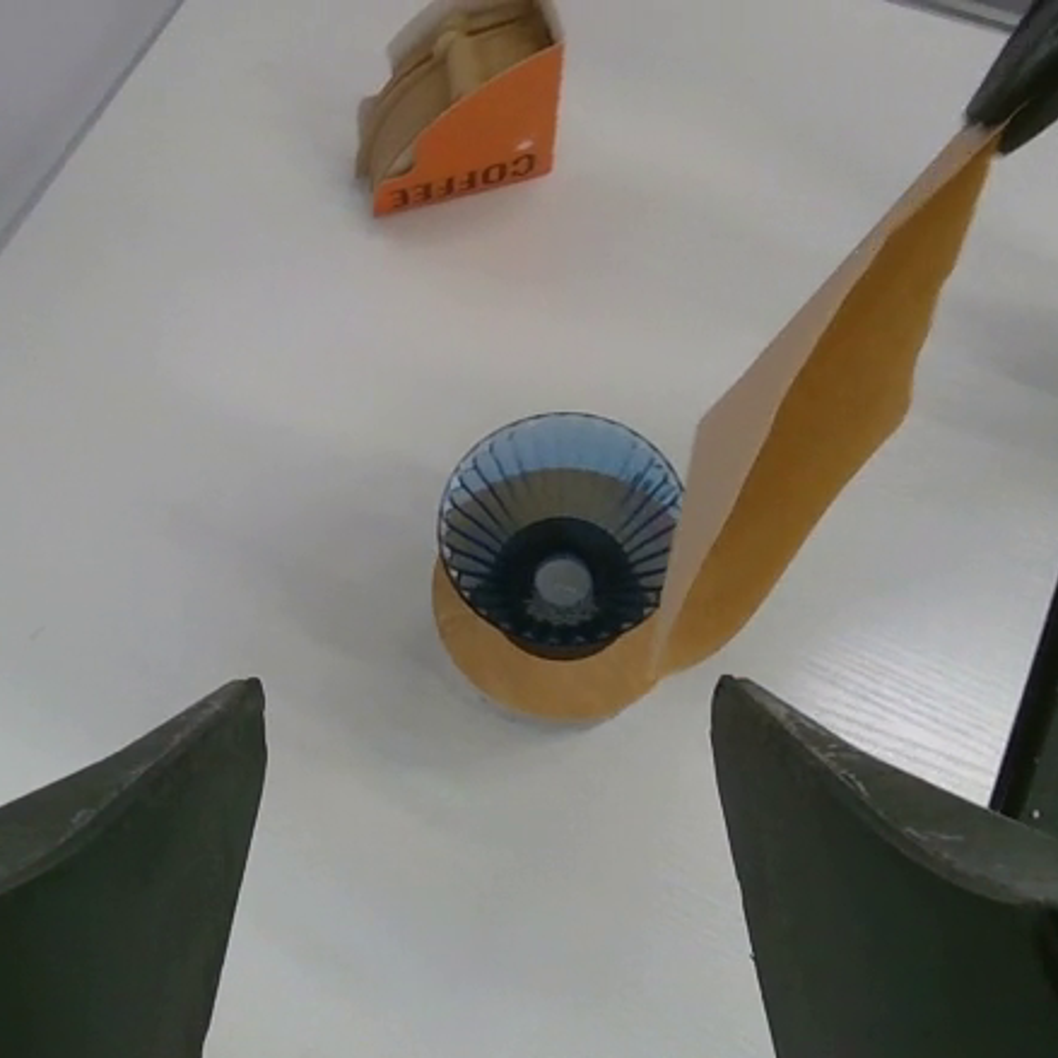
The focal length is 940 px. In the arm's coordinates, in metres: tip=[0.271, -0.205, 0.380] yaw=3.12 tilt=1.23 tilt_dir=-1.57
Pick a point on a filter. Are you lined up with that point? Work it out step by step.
Filter: at (562, 504)
Going straight down, the gripper lands at: (541, 855)
Error right in the image ≈ 0.014 m
Error up in the image ≈ 0.135 m
Image right, in the arm's axes = (cos(yaw), sin(yaw)) = (cos(3.12), sin(3.12)) = (-1.000, 0.022)
Image up, in the arm's axes = (-sin(yaw), cos(yaw)) = (-0.022, -1.000)
Move = error right × image right + error up × image up = 0.014 × (-1.000, 0.022) + 0.135 × (-0.022, -1.000) = (-0.017, -0.135) m
New position = tip + move = (0.271, -0.205) + (-0.017, -0.135) = (0.254, -0.340) m
Length of the move = √((-0.017)² + (-0.135)²) = 0.136 m
Lined up (within 0.02 m)? 0.136 ≥ 0.02, so no
